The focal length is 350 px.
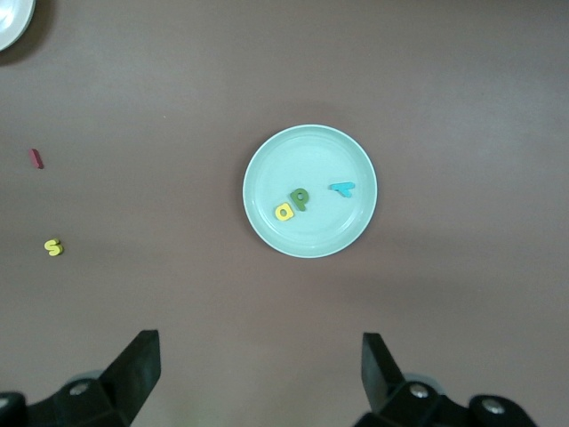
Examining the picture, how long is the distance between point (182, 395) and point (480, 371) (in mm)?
528

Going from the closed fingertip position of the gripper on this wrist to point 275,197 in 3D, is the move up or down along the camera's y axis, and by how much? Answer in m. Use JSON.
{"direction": "up", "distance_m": 0.087}

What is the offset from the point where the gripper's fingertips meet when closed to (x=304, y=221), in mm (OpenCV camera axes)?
(38, -49, 372)

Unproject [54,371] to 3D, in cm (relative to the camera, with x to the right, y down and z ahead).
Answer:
(-39.9, 26.9, 58.5)

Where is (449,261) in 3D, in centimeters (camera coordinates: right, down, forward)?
(26.7, 7.6, 56.1)

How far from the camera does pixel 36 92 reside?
0.491m

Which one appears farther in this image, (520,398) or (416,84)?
(520,398)

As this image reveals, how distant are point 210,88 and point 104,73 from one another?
15.2 centimetres

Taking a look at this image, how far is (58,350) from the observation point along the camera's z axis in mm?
577

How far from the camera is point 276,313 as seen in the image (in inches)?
22.56

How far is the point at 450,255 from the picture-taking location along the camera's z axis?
1.835ft

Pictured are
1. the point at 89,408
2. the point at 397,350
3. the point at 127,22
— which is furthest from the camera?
the point at 397,350

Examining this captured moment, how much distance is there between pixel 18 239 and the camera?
53.5 cm

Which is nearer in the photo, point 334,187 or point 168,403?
point 334,187

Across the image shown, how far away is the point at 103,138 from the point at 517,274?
0.694 meters

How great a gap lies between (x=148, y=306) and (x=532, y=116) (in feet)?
2.210

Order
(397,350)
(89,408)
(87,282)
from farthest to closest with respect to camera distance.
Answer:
(397,350)
(87,282)
(89,408)

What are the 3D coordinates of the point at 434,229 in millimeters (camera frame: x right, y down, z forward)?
(236, 23, 549)

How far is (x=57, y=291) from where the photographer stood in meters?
0.555

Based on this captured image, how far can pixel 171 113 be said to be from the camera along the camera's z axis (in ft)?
1.647

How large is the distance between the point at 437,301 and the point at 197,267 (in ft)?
1.320

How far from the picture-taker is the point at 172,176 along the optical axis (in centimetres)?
52.1

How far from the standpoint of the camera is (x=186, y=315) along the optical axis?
1.869ft

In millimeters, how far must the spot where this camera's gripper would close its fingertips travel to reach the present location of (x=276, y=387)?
502

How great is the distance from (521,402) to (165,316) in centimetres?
64.7

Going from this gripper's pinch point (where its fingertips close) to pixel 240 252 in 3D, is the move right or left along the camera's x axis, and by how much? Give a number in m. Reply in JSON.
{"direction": "left", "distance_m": 0.063}

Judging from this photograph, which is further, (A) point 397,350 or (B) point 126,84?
(A) point 397,350
